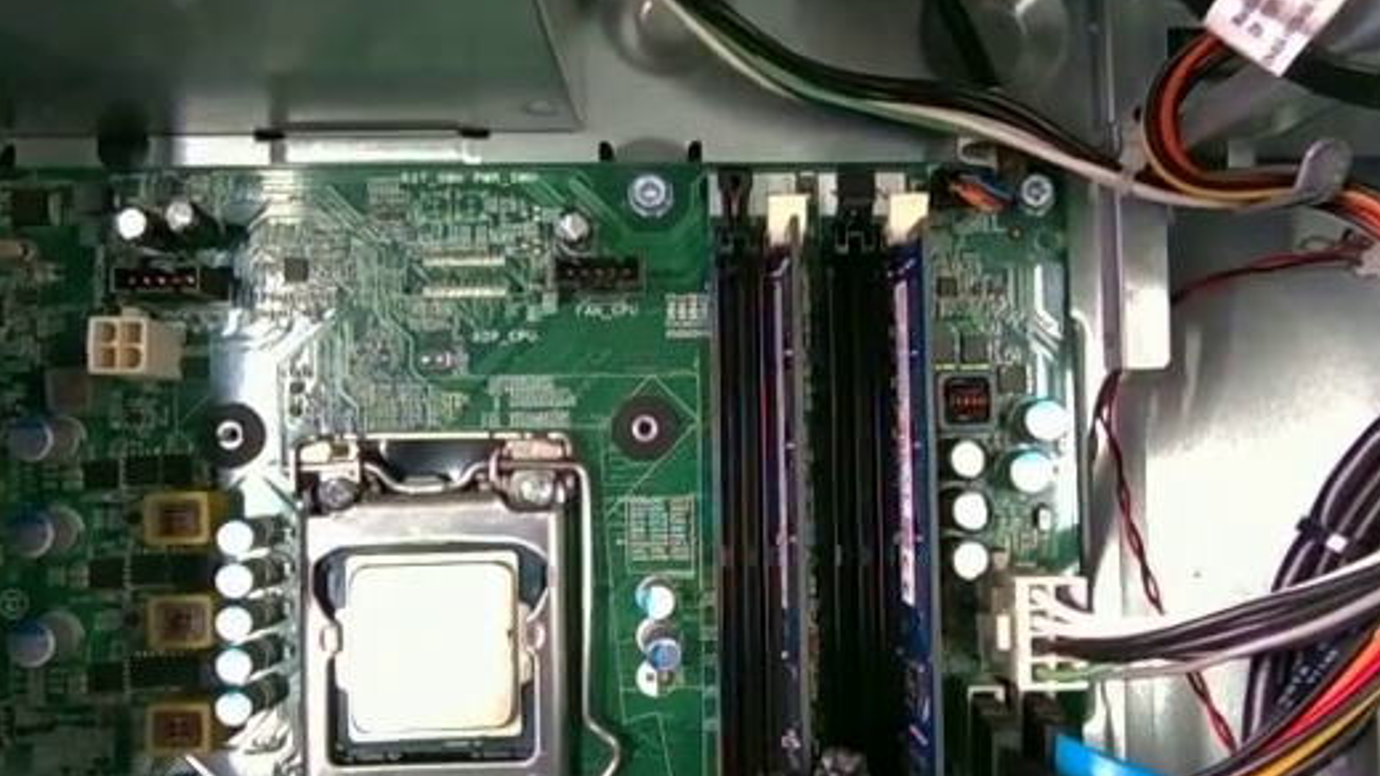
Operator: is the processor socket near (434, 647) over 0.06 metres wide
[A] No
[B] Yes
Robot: [A] No
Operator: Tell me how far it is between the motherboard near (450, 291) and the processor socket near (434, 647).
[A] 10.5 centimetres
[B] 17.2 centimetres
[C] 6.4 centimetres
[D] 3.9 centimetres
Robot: [C] 6.4 centimetres
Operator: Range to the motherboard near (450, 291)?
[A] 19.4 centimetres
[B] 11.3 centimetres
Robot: [A] 19.4 centimetres
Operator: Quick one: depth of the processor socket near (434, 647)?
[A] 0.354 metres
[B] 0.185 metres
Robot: [B] 0.185 metres
